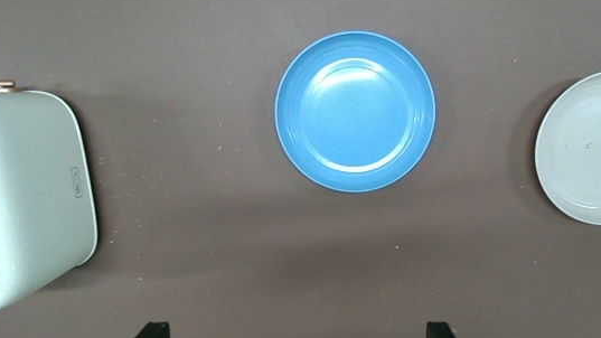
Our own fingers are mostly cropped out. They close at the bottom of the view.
**you're the gripper. is the toaster located at column 30, row 223 less than 170 mm from your fingertips?**
No

**Sideways distance, fingertips to the blue plate located at column 354, row 97?**
44 mm to the right.

**How far should the end effector advance along its axis to be level with the blue plate located at column 354, row 97?**
Roughly 399 mm ahead of the tips.

